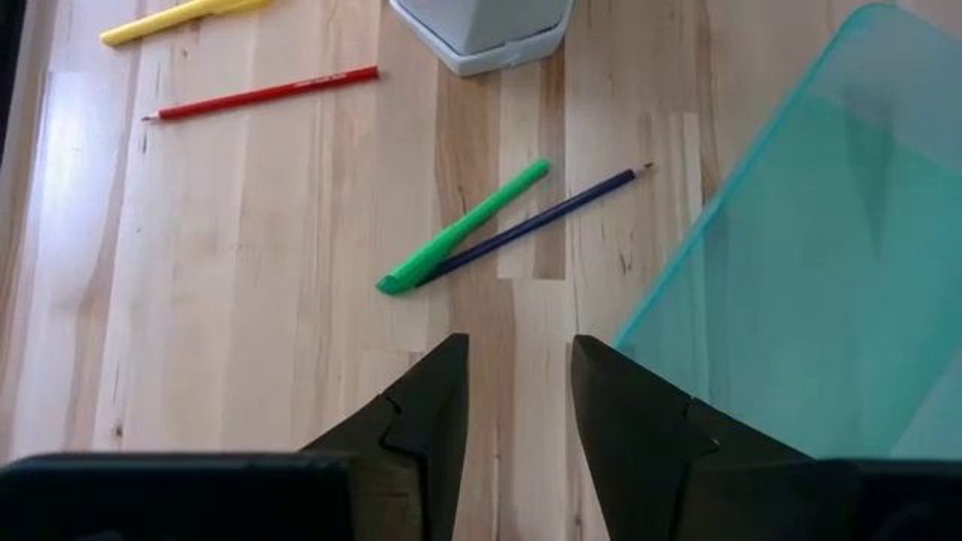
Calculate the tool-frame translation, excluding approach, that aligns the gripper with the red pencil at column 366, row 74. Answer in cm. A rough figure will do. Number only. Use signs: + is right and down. -9, -7
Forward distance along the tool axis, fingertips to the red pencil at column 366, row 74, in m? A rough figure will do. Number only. 0.27
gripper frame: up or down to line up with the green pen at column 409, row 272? down
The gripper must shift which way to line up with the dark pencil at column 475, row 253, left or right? left
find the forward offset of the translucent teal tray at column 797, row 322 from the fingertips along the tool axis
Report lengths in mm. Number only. 175
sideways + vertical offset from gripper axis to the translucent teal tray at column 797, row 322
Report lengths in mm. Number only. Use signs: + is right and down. 183, 74
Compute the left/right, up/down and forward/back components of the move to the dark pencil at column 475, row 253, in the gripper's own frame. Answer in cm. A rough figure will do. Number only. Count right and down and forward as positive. -2, 4, 21
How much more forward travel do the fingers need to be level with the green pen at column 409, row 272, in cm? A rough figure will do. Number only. 20
